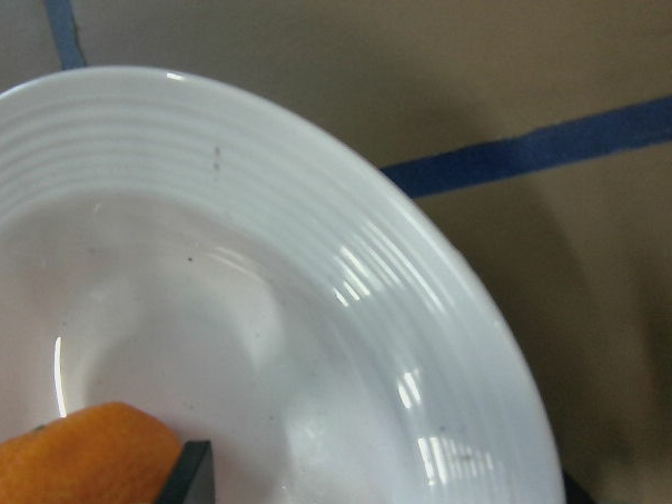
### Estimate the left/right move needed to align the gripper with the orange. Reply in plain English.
The sideways correction needed to align the end effector with the orange is 0.068 m to the left.

